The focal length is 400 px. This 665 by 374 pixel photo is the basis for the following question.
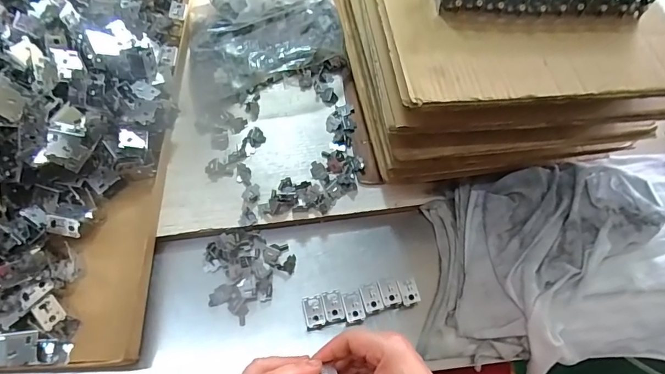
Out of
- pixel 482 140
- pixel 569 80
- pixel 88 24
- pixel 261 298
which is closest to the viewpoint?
pixel 569 80

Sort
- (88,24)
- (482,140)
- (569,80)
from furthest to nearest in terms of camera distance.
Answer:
(88,24), (482,140), (569,80)

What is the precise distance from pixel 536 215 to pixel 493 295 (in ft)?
0.353

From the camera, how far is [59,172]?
44.4 centimetres

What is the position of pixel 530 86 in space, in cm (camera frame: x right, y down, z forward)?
(18.4, -9.3, 37.0)

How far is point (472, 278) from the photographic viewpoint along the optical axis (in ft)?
1.566

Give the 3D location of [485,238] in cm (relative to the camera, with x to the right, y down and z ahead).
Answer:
(18.6, 6.2, 48.3)

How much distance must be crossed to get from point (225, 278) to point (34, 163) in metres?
0.239

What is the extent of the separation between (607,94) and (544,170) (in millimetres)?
148

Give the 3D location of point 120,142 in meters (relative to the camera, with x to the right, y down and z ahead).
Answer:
(-0.243, -0.051, 0.457)

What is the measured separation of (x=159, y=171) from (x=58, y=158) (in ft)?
0.343

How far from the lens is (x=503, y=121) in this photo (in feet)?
1.292

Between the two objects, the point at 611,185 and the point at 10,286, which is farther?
the point at 611,185

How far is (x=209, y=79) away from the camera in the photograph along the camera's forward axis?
1.833 ft

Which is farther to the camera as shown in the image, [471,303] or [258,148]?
[258,148]

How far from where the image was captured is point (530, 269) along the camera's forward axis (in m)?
0.448

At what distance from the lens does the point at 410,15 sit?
0.402 metres

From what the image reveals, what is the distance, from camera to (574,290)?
436 mm

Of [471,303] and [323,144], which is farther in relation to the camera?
[323,144]

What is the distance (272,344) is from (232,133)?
279 mm

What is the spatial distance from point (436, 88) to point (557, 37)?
6.03 inches

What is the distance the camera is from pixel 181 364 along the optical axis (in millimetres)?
439

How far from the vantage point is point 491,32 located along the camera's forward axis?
15.74 inches
